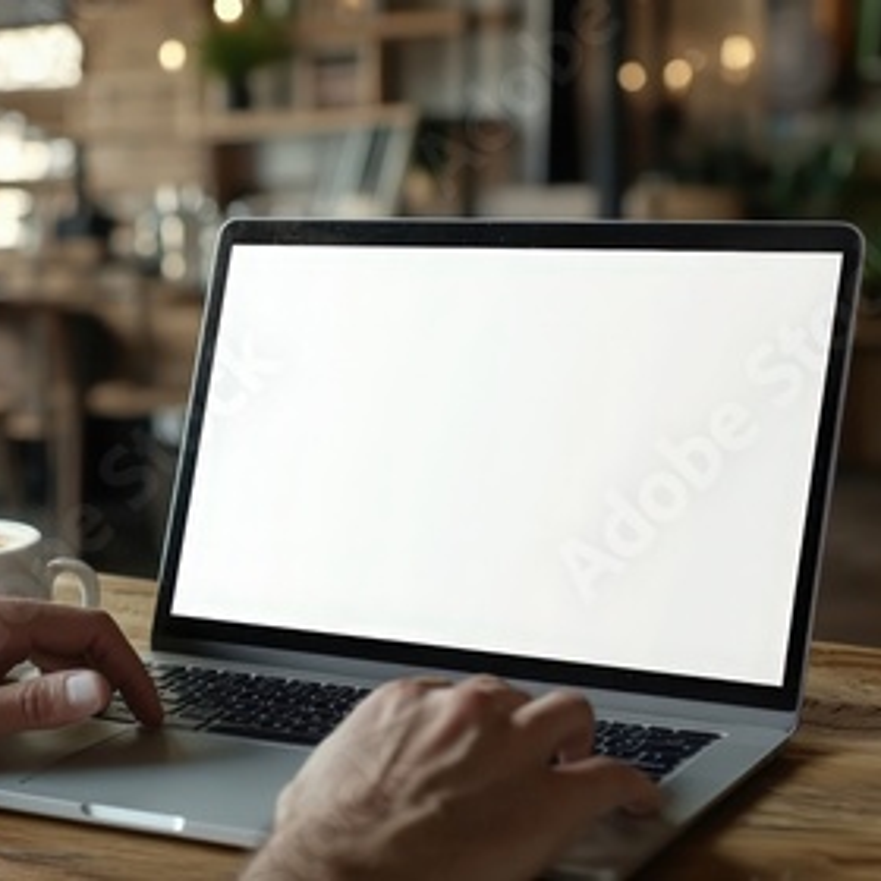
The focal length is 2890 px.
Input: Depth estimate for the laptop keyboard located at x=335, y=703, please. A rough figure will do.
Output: About 1.2 m.
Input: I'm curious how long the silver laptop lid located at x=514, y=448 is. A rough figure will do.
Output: About 0.3 m.
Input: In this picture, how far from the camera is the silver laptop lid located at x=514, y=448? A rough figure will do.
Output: About 1.3 m.
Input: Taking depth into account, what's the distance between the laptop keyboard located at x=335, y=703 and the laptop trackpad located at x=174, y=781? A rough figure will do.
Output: About 0.1 m.
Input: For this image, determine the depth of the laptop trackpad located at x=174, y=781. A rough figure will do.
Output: About 1.1 m.
